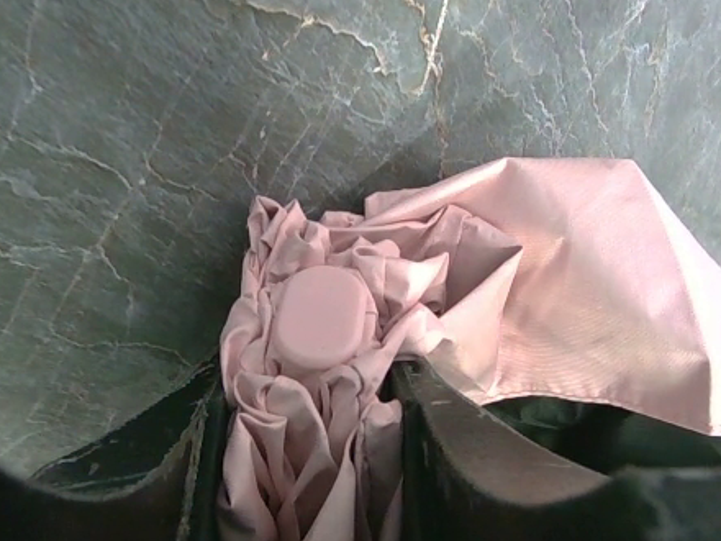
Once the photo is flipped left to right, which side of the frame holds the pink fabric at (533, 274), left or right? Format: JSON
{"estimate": "left"}
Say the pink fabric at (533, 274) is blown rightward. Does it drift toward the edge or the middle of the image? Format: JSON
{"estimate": "the edge"}
